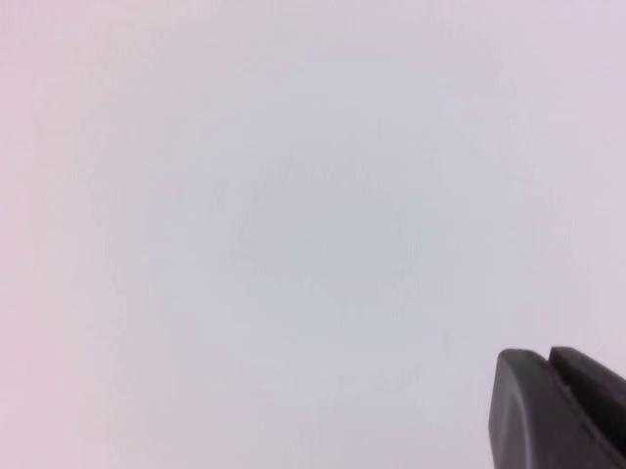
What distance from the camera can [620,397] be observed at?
9.1 centimetres

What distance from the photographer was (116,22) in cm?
43.3

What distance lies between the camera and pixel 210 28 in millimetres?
430

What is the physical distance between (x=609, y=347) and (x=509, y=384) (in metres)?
0.369

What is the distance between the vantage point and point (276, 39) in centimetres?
42.8

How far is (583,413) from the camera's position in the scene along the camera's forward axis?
0.289 feet

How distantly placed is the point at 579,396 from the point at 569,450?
0.019m

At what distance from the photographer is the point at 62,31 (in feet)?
1.433

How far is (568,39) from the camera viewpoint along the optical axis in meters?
0.414

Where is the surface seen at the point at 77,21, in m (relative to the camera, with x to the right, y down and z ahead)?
(-0.169, -0.161, 0.435)

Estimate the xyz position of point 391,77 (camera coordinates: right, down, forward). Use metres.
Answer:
(0.059, -0.118, 0.424)

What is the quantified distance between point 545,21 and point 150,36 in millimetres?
280

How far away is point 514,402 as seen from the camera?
0.100 metres

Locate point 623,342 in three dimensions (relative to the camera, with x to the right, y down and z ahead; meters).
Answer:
(0.223, 0.071, 0.423)

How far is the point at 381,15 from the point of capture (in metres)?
0.420

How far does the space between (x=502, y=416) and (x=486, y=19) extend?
37.2 cm
